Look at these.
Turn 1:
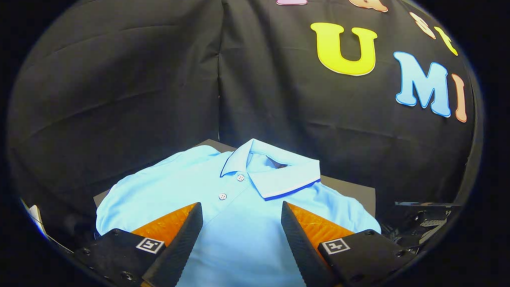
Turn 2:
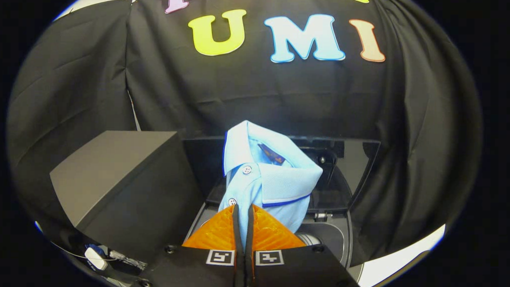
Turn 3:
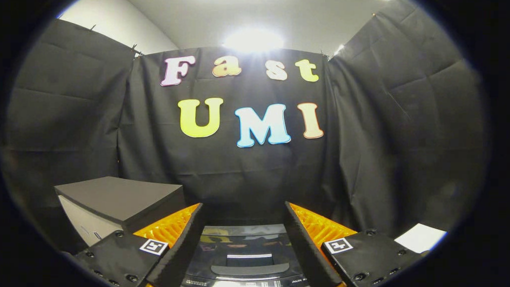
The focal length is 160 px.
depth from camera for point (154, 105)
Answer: 100.3 cm.
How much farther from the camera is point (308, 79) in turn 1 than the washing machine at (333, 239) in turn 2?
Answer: 44.2 cm.
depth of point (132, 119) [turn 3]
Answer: 93.9 cm.
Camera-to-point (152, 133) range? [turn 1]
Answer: 65.5 cm.
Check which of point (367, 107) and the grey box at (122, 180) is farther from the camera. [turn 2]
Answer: Point (367, 107).
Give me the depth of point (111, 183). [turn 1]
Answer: 52.8 cm.
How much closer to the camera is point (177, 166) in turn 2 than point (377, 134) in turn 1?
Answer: 28.0 cm.
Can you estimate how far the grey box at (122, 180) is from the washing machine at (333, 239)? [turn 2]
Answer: 43.0 cm.
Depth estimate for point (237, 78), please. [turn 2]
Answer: 76.8 cm.
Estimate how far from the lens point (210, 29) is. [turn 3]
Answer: 174.2 cm.
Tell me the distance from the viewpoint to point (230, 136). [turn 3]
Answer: 106.0 cm.
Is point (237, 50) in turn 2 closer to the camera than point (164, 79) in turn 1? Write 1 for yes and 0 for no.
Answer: 0
